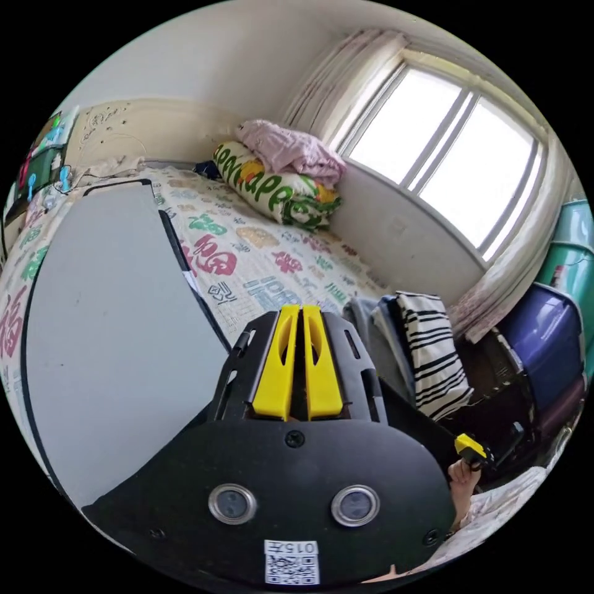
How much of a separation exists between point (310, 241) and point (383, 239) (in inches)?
23.12

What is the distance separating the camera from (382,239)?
1.211 metres

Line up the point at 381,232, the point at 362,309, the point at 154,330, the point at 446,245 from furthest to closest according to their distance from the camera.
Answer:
the point at 381,232, the point at 446,245, the point at 362,309, the point at 154,330

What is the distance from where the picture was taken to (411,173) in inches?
42.20

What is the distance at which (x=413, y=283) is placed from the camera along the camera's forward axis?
1147 mm

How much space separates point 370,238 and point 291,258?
2.705 ft

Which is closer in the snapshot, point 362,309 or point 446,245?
point 362,309

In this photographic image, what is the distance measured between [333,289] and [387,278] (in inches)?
28.67

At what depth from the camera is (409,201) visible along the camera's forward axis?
994 millimetres

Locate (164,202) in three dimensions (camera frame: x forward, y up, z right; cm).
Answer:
(64.0, 51.5, -68.9)

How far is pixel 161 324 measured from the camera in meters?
0.305

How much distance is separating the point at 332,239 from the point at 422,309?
3.311ft

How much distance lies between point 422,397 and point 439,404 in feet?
0.266

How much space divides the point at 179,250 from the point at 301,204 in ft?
2.790

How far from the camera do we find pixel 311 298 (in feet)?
2.139

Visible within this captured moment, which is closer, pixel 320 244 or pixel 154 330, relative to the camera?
pixel 154 330

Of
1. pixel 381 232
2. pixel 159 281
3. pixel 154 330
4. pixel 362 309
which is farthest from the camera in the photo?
pixel 381 232

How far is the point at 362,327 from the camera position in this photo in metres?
0.546

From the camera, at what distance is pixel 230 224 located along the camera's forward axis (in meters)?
0.769

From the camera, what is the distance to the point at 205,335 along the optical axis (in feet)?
1.135

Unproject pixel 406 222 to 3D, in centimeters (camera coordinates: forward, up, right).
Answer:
(105.6, 59.3, 79.3)

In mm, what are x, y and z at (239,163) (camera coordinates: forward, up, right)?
(1024, 1067, -458)
